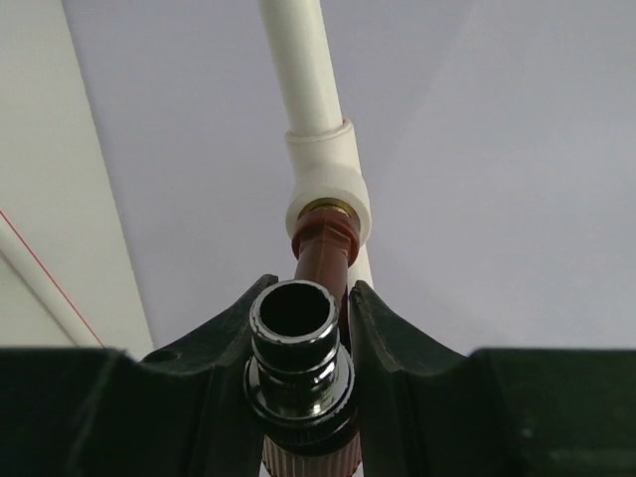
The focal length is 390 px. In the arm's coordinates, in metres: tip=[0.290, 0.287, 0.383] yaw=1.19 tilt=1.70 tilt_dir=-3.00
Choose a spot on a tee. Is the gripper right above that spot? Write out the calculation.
Tee: at (327, 179)
Where the gripper would land: (312, 284)
Offset right in the image ~ -0.033 m, ignoring height (the point only appears right of the landing spot because of the viewpoint)
Offset up in the image ~ 0.028 m
Image right, in the arm's axes = (cos(yaw), sin(yaw)) = (cos(1.19), sin(1.19)) = (0.372, 0.928)
Image up, in the arm's axes = (-sin(yaw), cos(yaw)) = (-0.928, 0.372)
Move = offset right * image right + offset up * image up = -0.033 * (0.372, 0.928) + 0.028 * (-0.928, 0.372) = (-0.038, -0.020) m
Goal = tip + move = (0.290, 0.287) + (-0.038, -0.020) = (0.252, 0.267) m
Distance to move = sqrt((-0.038)**2 + (-0.020)**2) = 0.043 m
Lined up (within 0.02 m)? 0.043 >= 0.02, so no
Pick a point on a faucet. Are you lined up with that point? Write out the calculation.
Faucet: at (325, 262)
Where the gripper would land: (312, 284)
Offset right in the image ~ -0.013 m, ignoring height (the point only appears right of the landing spot because of the viewpoint)
Offset up in the image ~ -0.012 m, ignoring height (the point only appears above the landing spot because of the viewpoint)
Image right, in the arm's axes = (cos(yaw), sin(yaw)) = (cos(1.19), sin(1.19)) = (0.372, 0.928)
Image up, in the arm's axes = (-sin(yaw), cos(yaw)) = (-0.928, 0.372)
Move = offset right * image right + offset up * image up = -0.013 * (0.372, 0.928) + (-0.012) * (-0.928, 0.372) = (0.006, -0.017) m
Goal = tip + move = (0.290, 0.287) + (0.006, -0.017) = (0.296, 0.270) m
Distance to move = sqrt(0.006**2 + (-0.017)**2) = 0.018 m
Lined up (within 0.02 m)? 0.018 < 0.02, so yes
